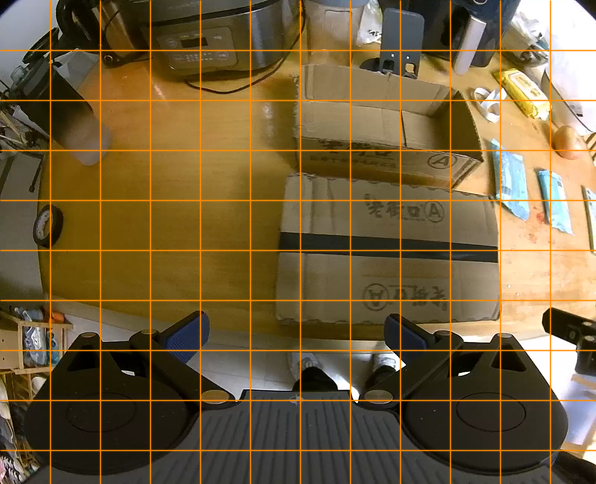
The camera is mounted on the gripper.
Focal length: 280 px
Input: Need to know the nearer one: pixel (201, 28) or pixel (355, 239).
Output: Pixel (355, 239)
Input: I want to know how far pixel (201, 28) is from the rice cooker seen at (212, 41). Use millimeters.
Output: ~32 mm
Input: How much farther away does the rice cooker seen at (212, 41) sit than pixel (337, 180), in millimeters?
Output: ~68 mm
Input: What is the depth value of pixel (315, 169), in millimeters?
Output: ~341 mm
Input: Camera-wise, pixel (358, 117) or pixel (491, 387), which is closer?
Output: Pixel (491, 387)
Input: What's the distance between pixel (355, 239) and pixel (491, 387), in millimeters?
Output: ~179 mm
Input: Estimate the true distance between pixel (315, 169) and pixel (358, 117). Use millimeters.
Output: ~123 mm
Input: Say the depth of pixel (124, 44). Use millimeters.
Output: ~402 mm
